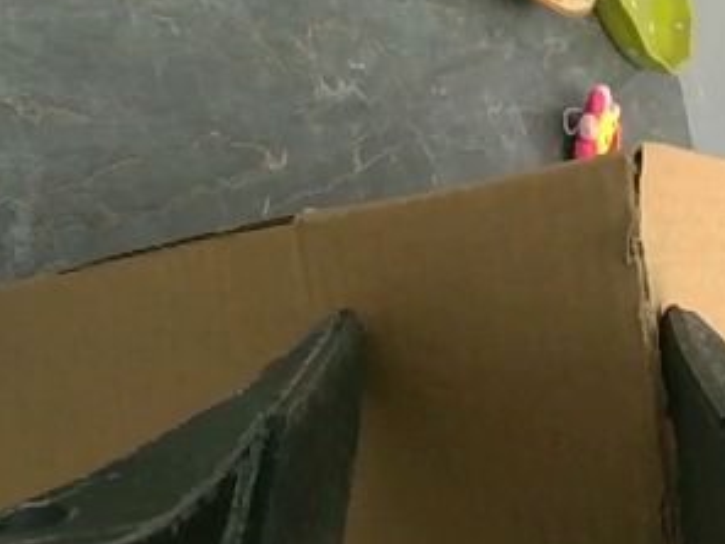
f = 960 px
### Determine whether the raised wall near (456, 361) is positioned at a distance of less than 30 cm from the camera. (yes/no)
Yes

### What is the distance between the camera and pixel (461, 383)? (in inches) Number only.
5

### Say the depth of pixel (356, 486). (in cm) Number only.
15

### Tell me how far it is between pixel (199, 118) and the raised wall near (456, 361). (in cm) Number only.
20

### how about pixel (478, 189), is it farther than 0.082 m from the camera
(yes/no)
Yes

